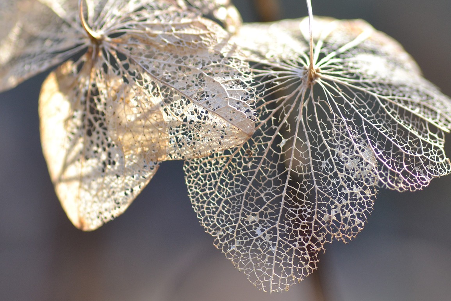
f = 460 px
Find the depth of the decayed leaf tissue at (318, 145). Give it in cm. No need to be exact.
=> Maybe 5 cm.
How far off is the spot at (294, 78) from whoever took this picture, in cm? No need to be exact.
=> 5 cm from the camera.
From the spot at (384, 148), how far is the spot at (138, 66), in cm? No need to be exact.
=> 3 cm or so.
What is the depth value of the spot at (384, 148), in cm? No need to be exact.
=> About 5 cm.
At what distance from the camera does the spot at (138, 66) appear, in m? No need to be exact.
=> Depth: 0.05 m.
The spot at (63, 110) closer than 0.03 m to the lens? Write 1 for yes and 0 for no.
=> 0
